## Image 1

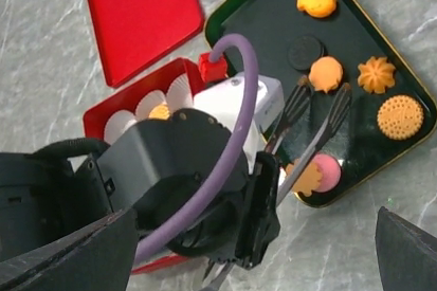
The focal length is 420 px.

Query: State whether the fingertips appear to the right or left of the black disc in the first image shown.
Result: left
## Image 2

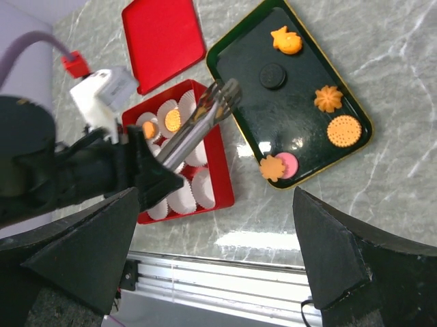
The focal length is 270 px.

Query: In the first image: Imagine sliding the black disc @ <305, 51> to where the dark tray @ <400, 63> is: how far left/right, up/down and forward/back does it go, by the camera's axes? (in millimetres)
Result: 97 right, then 32 down, then 68 back
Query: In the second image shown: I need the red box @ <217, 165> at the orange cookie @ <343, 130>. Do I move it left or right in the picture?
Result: right
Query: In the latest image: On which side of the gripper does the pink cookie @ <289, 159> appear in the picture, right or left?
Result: right
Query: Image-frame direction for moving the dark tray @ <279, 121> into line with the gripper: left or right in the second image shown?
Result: left
